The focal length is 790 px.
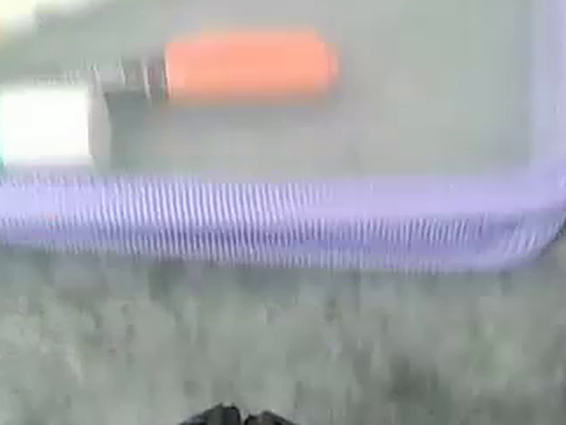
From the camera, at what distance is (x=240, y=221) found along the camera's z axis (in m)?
0.18

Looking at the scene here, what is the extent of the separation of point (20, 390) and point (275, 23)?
0.12 m

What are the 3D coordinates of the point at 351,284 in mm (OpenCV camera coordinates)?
(16, 17, 183)

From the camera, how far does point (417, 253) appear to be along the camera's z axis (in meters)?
0.18

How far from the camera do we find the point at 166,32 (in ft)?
0.74

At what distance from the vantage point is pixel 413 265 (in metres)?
0.18

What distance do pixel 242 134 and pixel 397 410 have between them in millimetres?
81

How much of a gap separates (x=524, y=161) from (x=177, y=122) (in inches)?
3.47

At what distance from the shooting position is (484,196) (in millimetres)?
167

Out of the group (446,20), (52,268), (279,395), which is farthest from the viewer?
(446,20)

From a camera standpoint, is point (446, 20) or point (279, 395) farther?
point (446, 20)

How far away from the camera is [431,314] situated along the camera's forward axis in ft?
0.58

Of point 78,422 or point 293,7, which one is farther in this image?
point 293,7

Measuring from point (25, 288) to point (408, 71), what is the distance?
11.0 centimetres

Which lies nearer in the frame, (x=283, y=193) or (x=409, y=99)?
(x=283, y=193)

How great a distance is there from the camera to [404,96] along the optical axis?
206 millimetres

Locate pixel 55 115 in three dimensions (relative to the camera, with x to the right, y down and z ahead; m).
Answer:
(-0.055, -0.023, 0.200)

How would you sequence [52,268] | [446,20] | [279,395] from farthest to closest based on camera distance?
[446,20]
[52,268]
[279,395]

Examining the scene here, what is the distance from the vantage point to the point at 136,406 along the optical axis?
17.5 cm

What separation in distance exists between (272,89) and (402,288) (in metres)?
0.07

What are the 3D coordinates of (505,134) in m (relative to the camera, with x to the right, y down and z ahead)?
(0.054, -0.019, 0.197)

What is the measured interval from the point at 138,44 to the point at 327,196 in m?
0.08

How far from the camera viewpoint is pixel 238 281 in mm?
187
